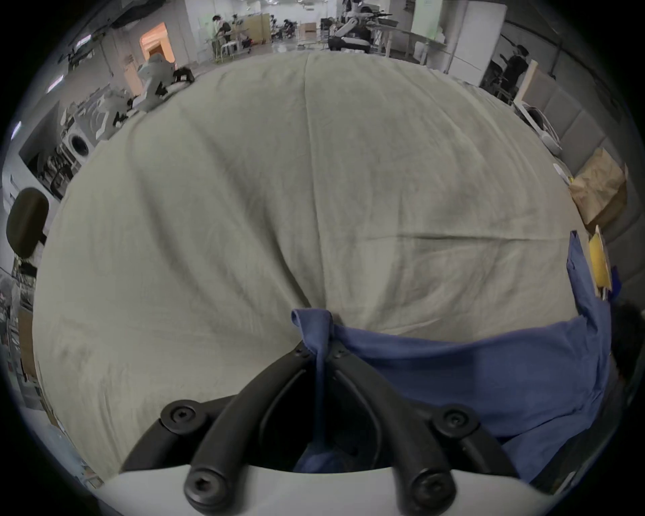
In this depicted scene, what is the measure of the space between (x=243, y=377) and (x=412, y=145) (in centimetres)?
22.1

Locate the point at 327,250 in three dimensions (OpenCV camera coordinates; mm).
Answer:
(3, -5, 107)

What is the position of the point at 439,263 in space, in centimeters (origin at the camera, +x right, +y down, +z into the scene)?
(7.4, 0.3, 10.6)

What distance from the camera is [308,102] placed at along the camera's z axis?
177mm

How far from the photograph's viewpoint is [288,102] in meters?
0.179

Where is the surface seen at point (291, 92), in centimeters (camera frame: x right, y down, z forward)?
(-4.3, -22.7, 19.3)

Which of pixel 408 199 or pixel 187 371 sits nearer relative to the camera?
pixel 187 371

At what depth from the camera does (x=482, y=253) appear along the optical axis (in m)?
0.109

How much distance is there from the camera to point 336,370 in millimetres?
75

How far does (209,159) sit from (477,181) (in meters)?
0.255

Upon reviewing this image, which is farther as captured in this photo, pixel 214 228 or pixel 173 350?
pixel 214 228

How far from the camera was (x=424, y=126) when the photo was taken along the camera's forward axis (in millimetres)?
167

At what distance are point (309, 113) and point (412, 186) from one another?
0.134 meters

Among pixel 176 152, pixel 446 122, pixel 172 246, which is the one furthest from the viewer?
pixel 446 122

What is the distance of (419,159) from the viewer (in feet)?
0.463

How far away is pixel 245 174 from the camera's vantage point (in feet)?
0.419

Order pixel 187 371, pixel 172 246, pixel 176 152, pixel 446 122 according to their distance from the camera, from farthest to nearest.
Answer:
pixel 446 122 > pixel 176 152 > pixel 172 246 > pixel 187 371

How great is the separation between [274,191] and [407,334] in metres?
0.120

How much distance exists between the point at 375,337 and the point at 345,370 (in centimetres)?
2.8

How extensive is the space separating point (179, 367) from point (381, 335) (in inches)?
4.58

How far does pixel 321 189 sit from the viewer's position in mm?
123

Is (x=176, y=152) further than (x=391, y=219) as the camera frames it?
Yes

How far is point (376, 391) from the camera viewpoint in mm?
59
